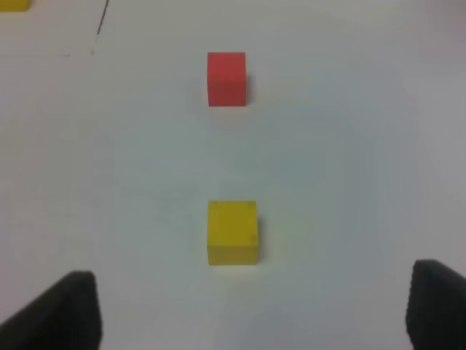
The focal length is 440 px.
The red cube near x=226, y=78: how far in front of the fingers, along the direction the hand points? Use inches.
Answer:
13.5 inches
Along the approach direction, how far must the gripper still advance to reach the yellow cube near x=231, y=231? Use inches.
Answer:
8.0 inches
